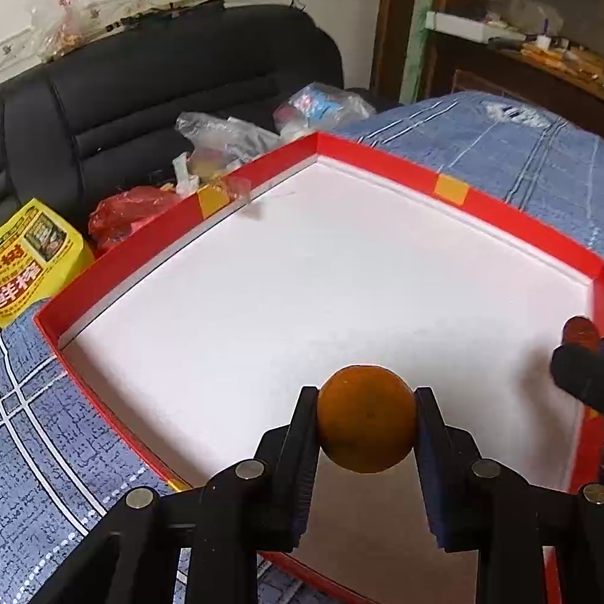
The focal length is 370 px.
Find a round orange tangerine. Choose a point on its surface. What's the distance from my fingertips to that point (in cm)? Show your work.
Where the fingertips would meet: at (357, 401), depth ≈ 13.1 cm
Round orange tangerine: at (364, 405), depth ≈ 9.9 cm
Ahead = object depth - fingertip depth = 9.9 - 13.1 = -3.2 cm
Right of the fingertips ≈ 0.2 cm
Down from the fingertips ≈ -0.7 cm
Straight-line distance = √(ahead² + right² + down²) = √((-3.2)² + 0.2² + (-0.7)²) = 3.3 cm
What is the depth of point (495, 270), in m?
0.239
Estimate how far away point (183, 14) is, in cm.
74.8
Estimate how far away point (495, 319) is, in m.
0.209
